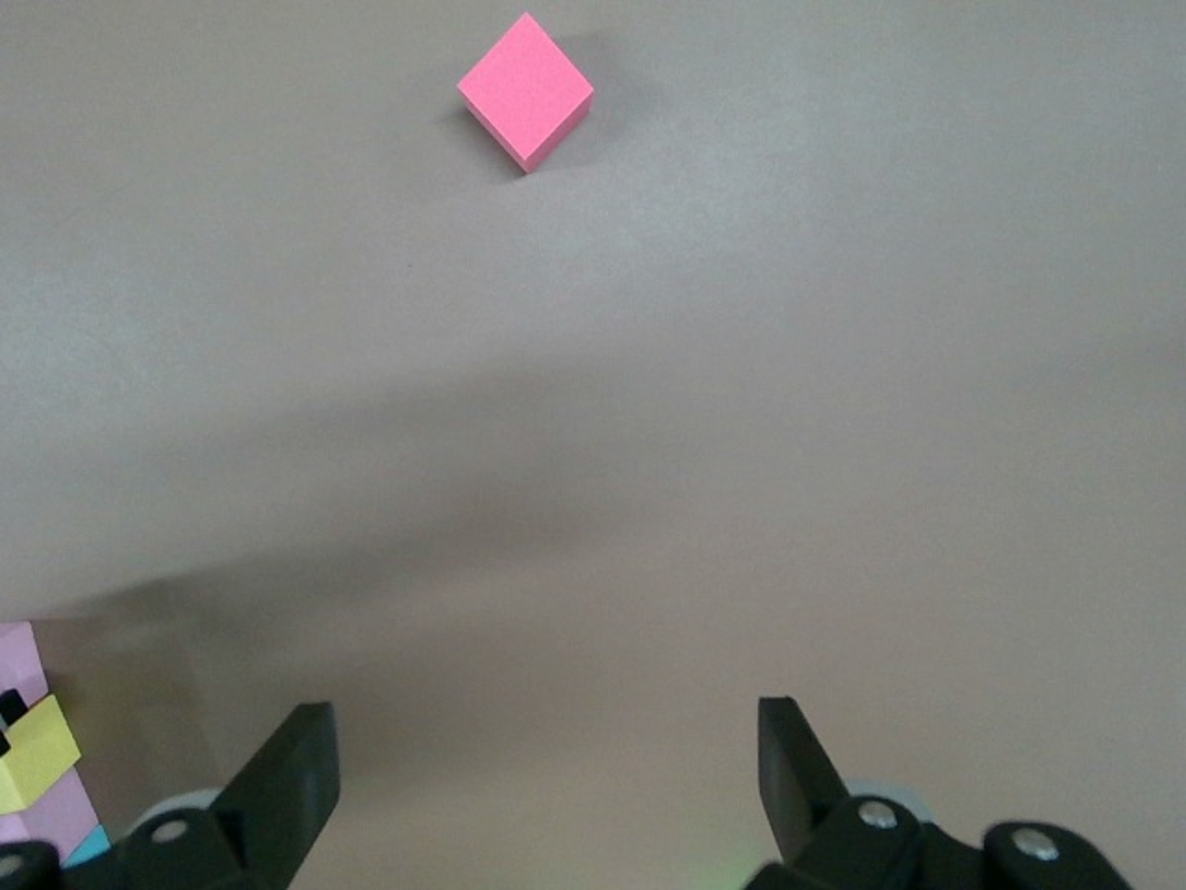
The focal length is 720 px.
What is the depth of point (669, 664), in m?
0.58
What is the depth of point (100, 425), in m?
0.52
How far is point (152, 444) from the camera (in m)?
0.53
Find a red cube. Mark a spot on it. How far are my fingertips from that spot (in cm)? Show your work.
Where the fingertips would meet: pixel (550, 709), depth: about 16.4 cm
Red cube: pixel (529, 89), depth: about 42.6 cm
Forward = object depth - fingertip depth = 42.6 - 16.4 = 26.2 cm
Right of the fingertips: about -3.0 cm
Down from the fingertips: about -27.3 cm
Distance = sqrt(forward^2 + right^2 + down^2) = sqrt(26.2^2 + (-3.0)^2 + (-27.3)^2) = 38.0 cm
